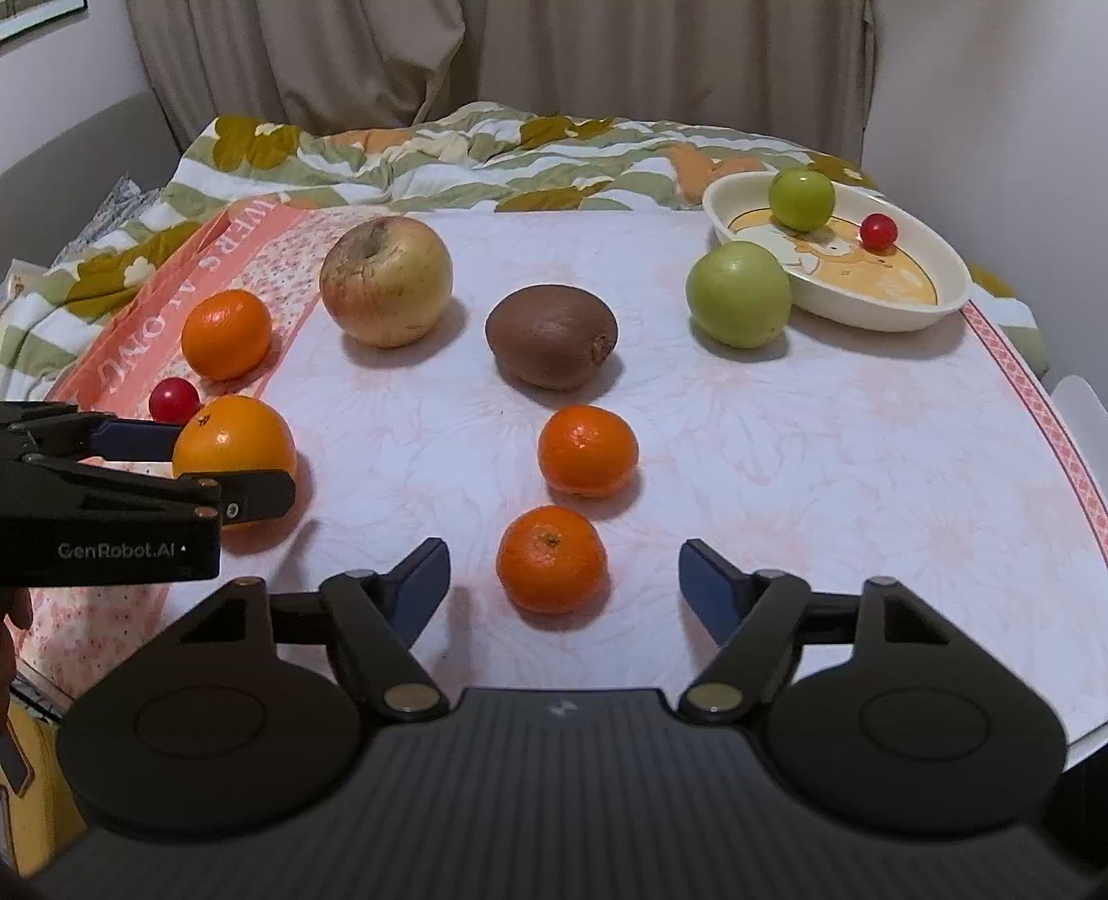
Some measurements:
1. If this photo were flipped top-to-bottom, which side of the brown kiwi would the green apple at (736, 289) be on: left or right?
right
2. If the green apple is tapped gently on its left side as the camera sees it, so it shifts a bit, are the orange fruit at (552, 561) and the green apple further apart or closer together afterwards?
further apart
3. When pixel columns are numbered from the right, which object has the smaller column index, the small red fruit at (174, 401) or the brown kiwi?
the brown kiwi
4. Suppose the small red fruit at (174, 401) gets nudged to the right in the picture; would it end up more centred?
yes
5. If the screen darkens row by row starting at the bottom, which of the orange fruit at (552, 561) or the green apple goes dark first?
the orange fruit
